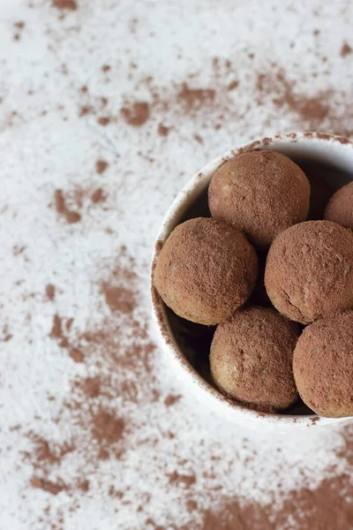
Question: Set the gripper width for the chocolate truffle ball near (206, 270): how wide is it?
A) 20 mm
B) 31 mm
C) 8 mm
D) 13 mm
Answer: B) 31 mm

